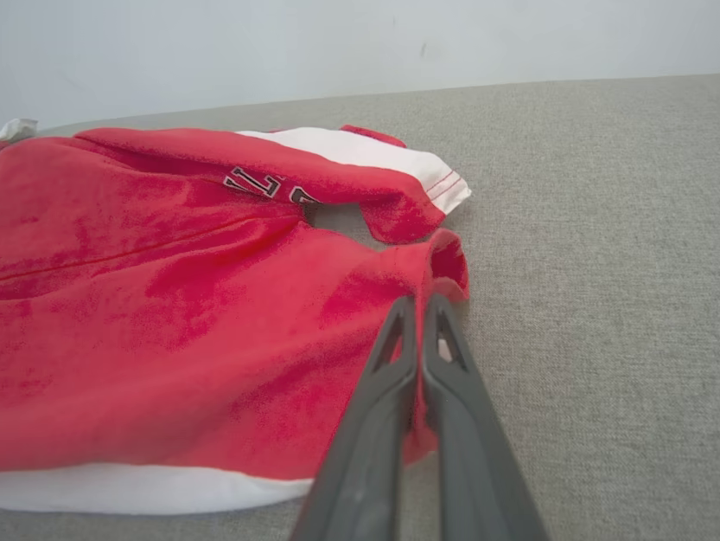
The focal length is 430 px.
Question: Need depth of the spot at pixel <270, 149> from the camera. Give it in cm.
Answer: 24.1

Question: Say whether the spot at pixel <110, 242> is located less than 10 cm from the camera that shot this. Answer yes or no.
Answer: No.

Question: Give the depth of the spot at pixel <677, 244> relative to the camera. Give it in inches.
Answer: 7.2

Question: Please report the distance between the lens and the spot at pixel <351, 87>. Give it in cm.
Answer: 63.7

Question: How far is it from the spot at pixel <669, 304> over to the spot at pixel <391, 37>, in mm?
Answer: 538

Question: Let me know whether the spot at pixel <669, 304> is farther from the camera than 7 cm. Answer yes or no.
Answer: Yes.

